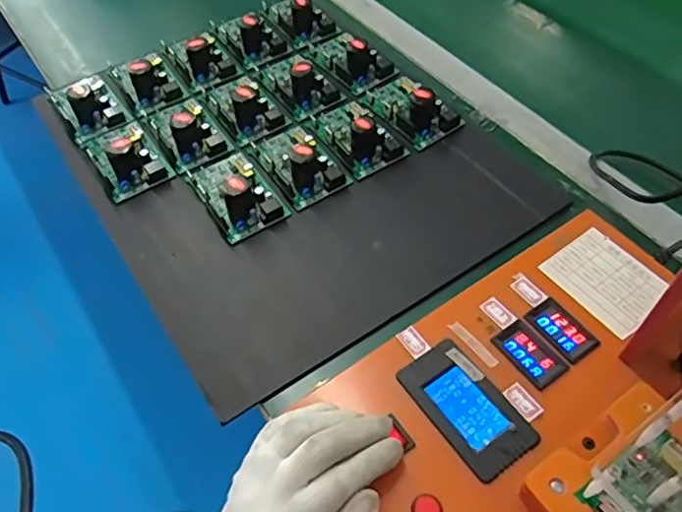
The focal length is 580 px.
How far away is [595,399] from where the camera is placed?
0.383 meters

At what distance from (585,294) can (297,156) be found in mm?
312

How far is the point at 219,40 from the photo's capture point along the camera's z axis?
0.791 m

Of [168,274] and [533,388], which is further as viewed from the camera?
[168,274]

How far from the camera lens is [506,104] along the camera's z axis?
72.4 cm

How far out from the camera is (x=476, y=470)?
362 mm

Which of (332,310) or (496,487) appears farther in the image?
(332,310)

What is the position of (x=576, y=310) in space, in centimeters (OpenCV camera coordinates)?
(17.4, 4.0, 42.9)

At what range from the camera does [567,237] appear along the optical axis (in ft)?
1.532

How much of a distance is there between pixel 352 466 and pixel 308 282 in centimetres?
24.8

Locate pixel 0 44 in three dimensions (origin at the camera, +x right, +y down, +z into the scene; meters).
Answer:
(-1.242, -0.770, 2.114)

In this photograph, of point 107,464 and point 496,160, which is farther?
point 107,464

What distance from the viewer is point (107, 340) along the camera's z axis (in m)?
1.919

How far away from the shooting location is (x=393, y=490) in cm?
35.2

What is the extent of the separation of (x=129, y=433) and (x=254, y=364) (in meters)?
1.588

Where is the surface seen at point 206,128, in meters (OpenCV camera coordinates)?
(-0.157, -0.148, 0.675)

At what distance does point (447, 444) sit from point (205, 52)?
59.0 centimetres

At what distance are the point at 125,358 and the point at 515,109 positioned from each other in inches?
63.66

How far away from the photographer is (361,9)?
85.7 cm

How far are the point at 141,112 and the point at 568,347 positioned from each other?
57.1 centimetres

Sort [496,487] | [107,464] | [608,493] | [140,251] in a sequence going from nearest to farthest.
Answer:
[608,493]
[496,487]
[140,251]
[107,464]

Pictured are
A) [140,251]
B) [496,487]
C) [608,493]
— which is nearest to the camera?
[608,493]

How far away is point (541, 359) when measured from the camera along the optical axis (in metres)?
0.405
